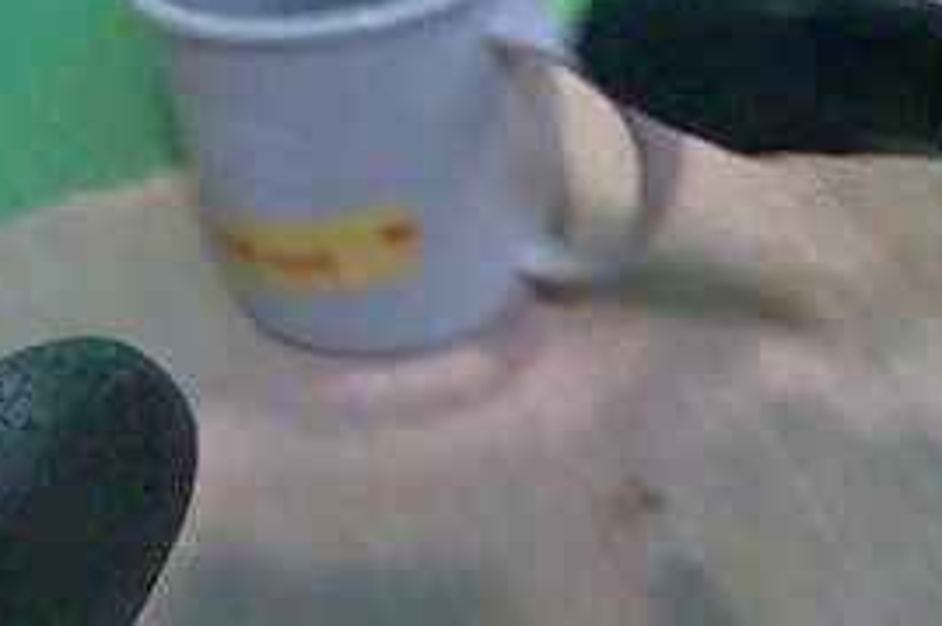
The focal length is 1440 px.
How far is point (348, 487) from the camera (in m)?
0.283
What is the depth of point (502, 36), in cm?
26.9
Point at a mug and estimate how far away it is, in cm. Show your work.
Position in the image: (414, 194)
Endpoints: (190, 165), (550, 18)
Size in pixels = √((550 − 190)² + (165 − 18)²) = 389 px
Actual size ≈ 7.5 cm
Distance = focal length × actual size ÷ size in pixels = 1440 × 7.5 ÷ 389 = 27.8 cm
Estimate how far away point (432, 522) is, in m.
0.273
